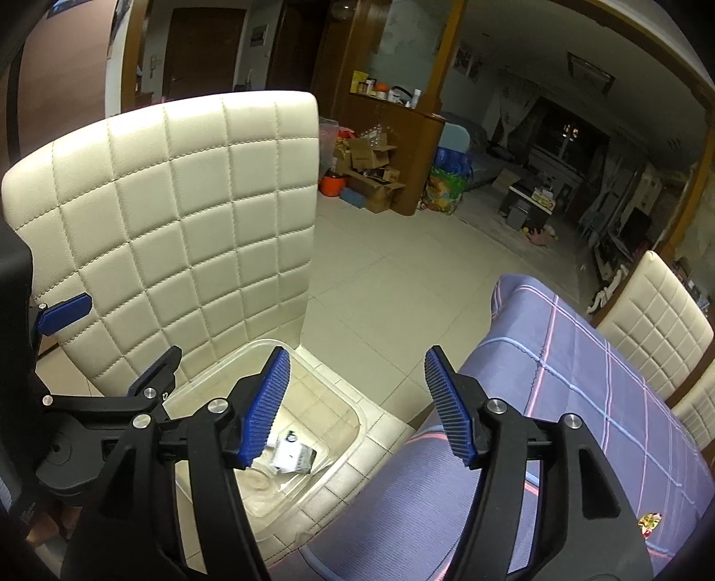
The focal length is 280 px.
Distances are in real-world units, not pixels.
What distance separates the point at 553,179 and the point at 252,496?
20.461ft

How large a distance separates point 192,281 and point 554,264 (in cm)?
312.5

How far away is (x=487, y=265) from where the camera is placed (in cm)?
196.7

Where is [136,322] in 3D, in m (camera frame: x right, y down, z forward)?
(-0.251, 0.040, 0.238)

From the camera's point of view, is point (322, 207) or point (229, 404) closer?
point (229, 404)

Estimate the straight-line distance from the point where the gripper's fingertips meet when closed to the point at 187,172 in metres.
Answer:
0.250

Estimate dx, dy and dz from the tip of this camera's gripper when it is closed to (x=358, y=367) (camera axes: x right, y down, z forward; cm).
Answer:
(0.5, 30.0, 99.5)

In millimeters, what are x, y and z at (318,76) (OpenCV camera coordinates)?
(-342, -1899, 1945)

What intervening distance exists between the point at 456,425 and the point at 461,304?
159.1 cm

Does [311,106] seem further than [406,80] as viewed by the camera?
No

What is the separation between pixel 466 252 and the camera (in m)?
2.013

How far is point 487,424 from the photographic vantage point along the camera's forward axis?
0.073 m

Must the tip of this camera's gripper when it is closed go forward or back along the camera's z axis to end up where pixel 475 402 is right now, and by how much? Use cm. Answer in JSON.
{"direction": "back", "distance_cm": 4.7}

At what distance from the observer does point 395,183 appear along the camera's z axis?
6.663ft

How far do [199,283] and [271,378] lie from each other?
10.27 inches

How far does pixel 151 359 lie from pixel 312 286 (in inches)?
45.03

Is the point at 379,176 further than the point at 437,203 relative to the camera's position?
No

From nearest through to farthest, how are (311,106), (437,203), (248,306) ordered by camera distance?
(311,106) → (248,306) → (437,203)

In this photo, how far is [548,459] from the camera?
61 millimetres

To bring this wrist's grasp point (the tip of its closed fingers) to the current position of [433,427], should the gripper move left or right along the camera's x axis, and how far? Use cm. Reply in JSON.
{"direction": "right", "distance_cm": 7.7}

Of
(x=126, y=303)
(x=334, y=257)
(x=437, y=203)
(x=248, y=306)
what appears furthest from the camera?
(x=437, y=203)

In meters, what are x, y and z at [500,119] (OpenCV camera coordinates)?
(2.893, -3.370, 4.230)

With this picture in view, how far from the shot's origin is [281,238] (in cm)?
36.3

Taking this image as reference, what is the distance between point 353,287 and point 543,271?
6.349 feet

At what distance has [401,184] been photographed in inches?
80.93

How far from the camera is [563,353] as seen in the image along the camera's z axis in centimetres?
31.9

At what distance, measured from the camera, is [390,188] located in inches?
79.96
